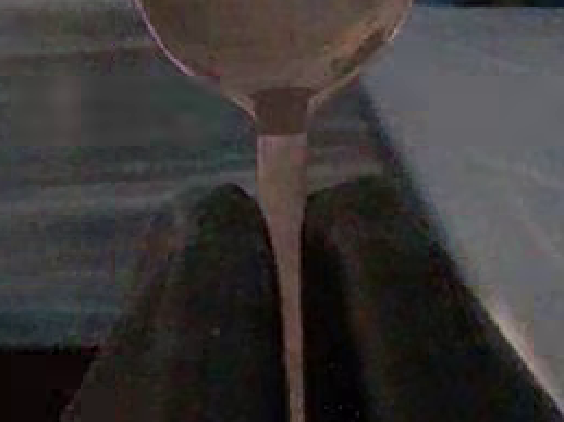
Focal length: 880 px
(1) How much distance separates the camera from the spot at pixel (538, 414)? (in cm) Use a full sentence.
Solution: Measured from the camera, the spot at pixel (538, 414) is 6.6 cm away.
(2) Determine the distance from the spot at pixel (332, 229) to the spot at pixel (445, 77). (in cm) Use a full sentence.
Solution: A string stretched from the spot at pixel (332, 229) to the spot at pixel (445, 77) would measure 39.8 cm.
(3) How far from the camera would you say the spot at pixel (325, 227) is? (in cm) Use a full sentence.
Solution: The scene depth at the spot at pixel (325, 227) is 8.4 cm.
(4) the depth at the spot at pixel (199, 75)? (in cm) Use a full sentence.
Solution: The spot at pixel (199, 75) lies at roughly 12.2 cm from the camera.
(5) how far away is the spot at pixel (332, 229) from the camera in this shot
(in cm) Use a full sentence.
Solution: Measured from the camera, the spot at pixel (332, 229) is 8.2 cm away.
